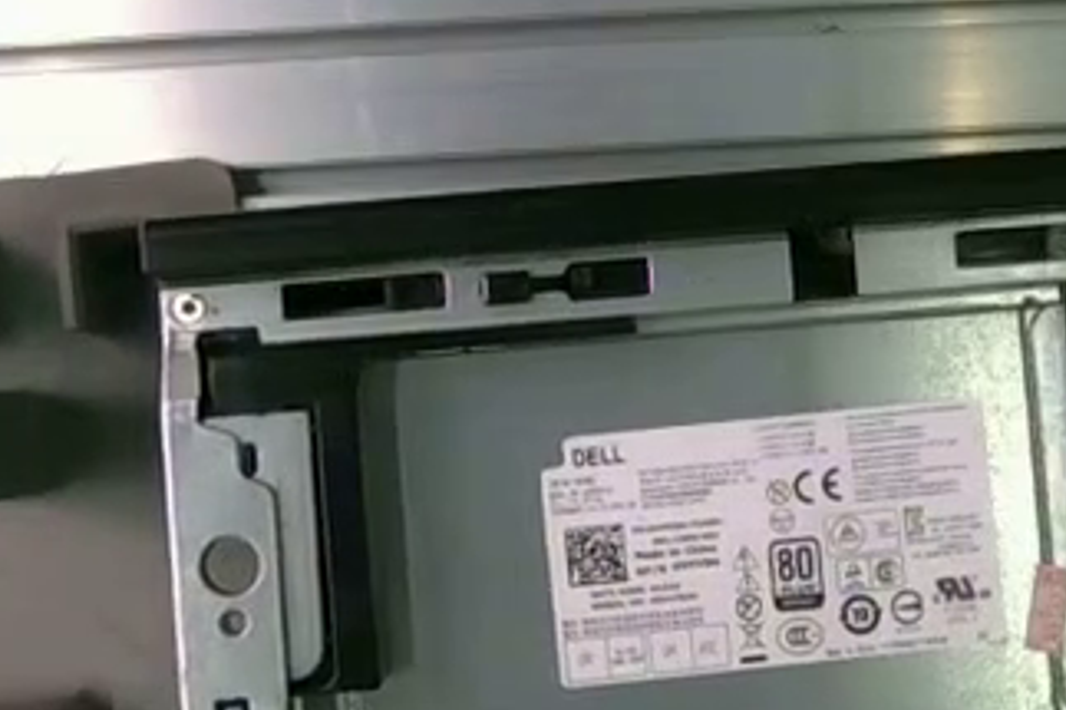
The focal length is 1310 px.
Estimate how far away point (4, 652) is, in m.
0.368
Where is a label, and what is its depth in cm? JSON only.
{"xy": [816, 536], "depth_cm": 22.4}
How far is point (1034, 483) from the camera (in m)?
0.225
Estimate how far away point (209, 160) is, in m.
0.379
